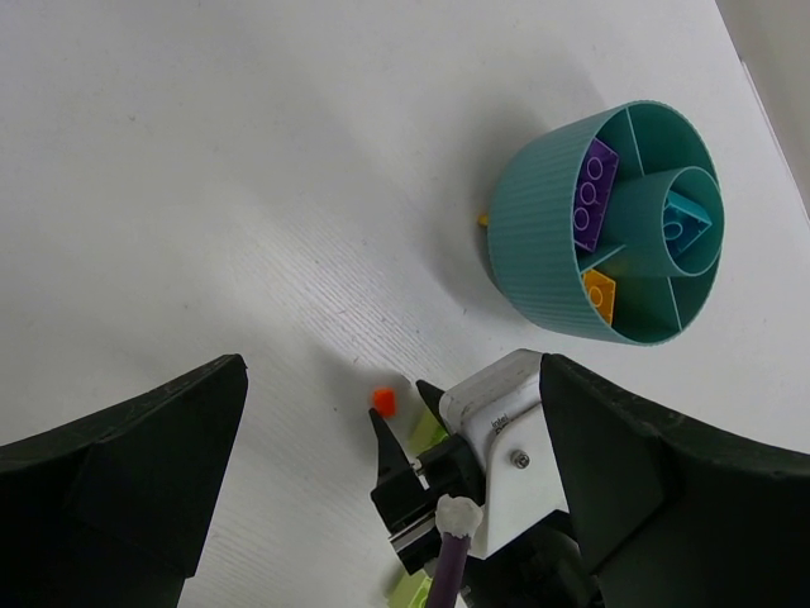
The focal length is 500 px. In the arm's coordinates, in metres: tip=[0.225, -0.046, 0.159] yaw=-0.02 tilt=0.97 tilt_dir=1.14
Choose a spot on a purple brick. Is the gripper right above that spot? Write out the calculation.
Purple brick: pixel (600, 165)
Going straight down, the gripper lands at: (261, 333)
Offset right in the picture ≈ 0.179 m
Offset up in the picture ≈ 0.098 m
Picture right, in the arm's axes = (cos(yaw), sin(yaw)) = (cos(-0.02), sin(-0.02)) = (1.000, -0.020)
Picture up, in the arm's axes = (-sin(yaw), cos(yaw)) = (0.020, 1.000)
Move = offset right × picture right + offset up × picture up = 0.179 × (1.000, -0.020) + 0.098 × (0.020, 1.000) = (0.181, 0.094) m
Target = tip + move = (0.225, -0.046) + (0.181, 0.094) = (0.406, 0.048) m
Length of the move = √(0.181² + 0.094²) = 0.204 m
Lined up (within 0.02 m)? 0.204 ≥ 0.02, so no
